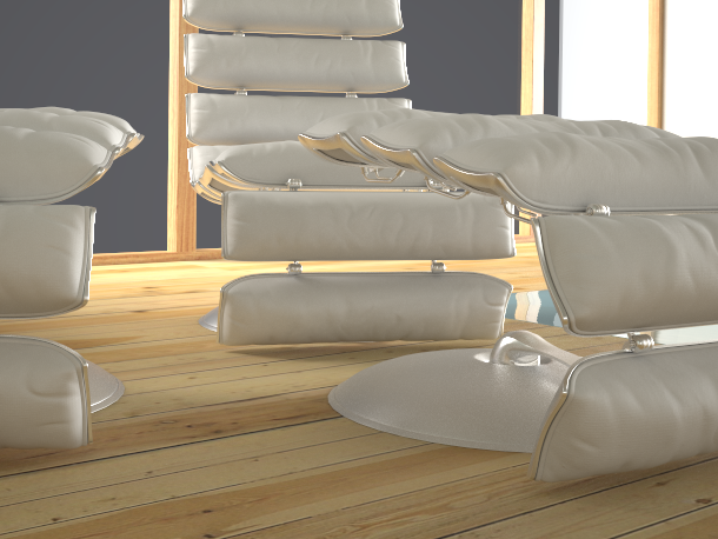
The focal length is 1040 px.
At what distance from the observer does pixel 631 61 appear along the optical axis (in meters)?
5.31

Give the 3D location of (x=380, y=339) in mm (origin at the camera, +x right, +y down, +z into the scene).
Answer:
(40, 131, 1997)

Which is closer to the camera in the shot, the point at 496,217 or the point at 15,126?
the point at 15,126

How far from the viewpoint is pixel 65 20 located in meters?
3.32

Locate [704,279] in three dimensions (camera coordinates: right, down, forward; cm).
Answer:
(38, 1, 119)

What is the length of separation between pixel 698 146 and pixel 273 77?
52.6 inches

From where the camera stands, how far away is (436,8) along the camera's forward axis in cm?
440

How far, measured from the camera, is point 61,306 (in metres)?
1.19

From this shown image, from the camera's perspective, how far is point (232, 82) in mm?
2516

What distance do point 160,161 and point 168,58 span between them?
1.20 ft

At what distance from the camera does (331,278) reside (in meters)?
1.97

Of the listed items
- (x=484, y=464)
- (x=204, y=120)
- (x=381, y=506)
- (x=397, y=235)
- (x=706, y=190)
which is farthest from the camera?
(x=204, y=120)

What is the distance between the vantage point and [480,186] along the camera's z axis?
48.1 inches

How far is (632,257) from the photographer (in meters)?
1.14

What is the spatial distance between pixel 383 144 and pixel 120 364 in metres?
0.71

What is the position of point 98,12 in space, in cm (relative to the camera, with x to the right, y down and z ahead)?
(-87, -86, 339)

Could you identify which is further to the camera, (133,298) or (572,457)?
(133,298)

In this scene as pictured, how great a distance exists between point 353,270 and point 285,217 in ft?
5.31

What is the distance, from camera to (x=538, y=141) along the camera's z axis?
4.09 ft

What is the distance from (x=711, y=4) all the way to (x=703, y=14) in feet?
0.32

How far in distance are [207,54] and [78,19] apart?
1.09 meters

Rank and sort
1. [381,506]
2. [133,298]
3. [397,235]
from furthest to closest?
[133,298]
[397,235]
[381,506]

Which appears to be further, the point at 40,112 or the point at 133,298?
the point at 133,298
